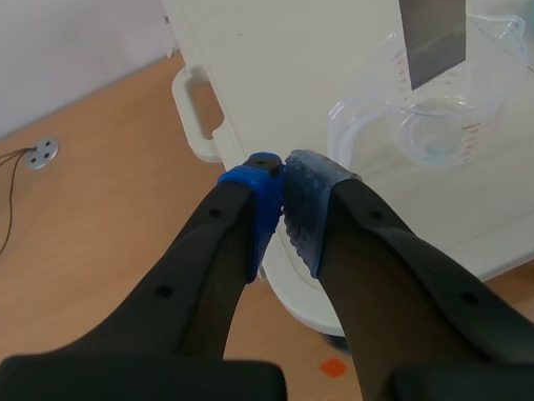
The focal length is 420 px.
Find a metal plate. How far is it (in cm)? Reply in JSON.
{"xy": [47, 147], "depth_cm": 80.0}
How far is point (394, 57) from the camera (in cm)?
31.1
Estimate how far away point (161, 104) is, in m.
0.771
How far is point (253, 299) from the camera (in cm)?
51.6
